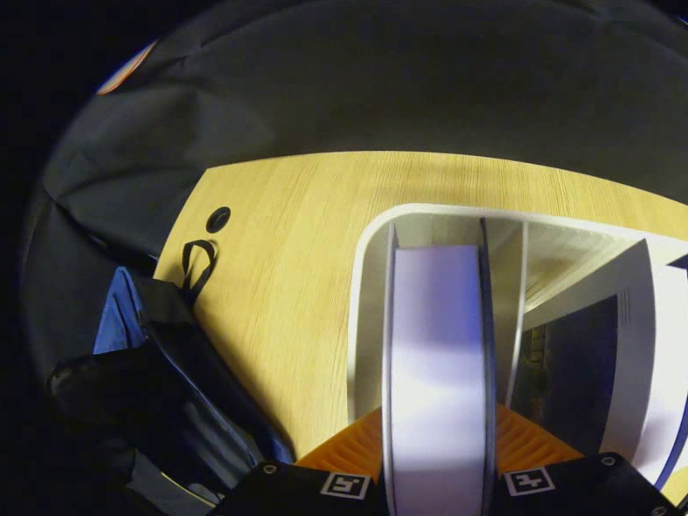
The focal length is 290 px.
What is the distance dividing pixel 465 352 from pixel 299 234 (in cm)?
34.0

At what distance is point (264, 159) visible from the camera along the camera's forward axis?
1.658 ft

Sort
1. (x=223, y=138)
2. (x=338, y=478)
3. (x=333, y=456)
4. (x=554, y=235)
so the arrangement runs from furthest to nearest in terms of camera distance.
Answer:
(x=223, y=138) > (x=554, y=235) > (x=333, y=456) > (x=338, y=478)

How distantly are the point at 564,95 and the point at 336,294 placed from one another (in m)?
0.369

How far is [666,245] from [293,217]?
441 mm

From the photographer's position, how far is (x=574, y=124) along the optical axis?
0.198m

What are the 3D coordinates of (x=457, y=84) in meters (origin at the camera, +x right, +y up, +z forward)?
(0.094, 0.206, 0.216)

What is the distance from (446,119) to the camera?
11.14 inches

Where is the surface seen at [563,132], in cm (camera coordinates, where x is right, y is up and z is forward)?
(23.6, 18.2, 22.1)

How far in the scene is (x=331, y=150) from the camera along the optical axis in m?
0.443

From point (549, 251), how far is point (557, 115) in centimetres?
20.5

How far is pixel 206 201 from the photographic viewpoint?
1.728ft

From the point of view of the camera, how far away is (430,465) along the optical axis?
0.071 m

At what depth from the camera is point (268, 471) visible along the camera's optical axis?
67 millimetres

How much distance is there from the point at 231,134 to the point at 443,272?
0.457m

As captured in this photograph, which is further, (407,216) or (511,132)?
(511,132)

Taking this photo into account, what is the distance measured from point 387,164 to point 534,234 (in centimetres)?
31.3

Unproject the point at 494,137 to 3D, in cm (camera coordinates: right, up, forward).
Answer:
(17.6, 18.4, 28.9)

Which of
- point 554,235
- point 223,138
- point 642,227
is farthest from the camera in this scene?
point 223,138

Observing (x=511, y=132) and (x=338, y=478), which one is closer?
(x=338, y=478)

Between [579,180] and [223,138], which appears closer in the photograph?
[579,180]

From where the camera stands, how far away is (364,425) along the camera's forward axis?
0.107m

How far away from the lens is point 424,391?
89 millimetres
